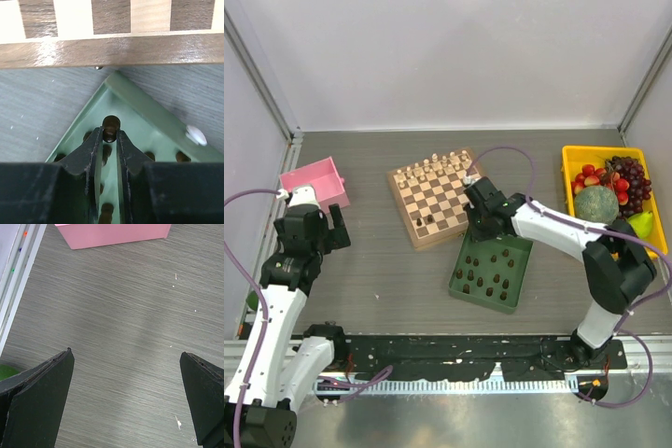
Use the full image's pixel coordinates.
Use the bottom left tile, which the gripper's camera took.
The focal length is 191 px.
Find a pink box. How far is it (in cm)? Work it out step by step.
Location: (115, 230)
Edge pixels: (60, 232), (168, 232)
Size in the image = 168 - 60 = 108 px
Real size ≈ 16.7 cm
Distance = focal length · real size / size in the image = 191 · 16.7 / 108 = 29.5 cm
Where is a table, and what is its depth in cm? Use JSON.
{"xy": [122, 312], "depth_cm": 32.0}
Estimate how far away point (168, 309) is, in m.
0.319
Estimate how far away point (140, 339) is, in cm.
31.6
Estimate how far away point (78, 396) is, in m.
0.312
